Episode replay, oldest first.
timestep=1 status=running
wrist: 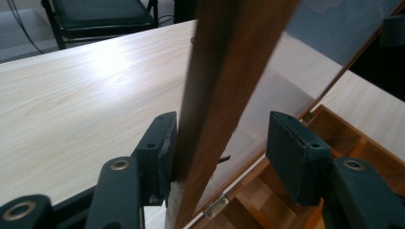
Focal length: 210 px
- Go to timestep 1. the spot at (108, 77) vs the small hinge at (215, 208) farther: spot at (108, 77)
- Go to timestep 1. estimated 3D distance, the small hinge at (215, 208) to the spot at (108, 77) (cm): 25.5
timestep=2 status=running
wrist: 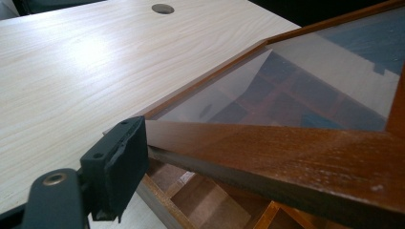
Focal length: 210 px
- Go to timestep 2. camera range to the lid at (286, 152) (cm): 6.0
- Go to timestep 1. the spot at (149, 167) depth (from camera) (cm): 7.4
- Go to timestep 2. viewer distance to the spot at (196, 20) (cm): 44.8
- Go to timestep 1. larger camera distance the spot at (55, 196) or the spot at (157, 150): spot at (55, 196)
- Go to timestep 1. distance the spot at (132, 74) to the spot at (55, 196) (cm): 20.2
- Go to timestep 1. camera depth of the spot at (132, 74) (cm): 33.6
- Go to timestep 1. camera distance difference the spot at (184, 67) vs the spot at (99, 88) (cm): 7.0
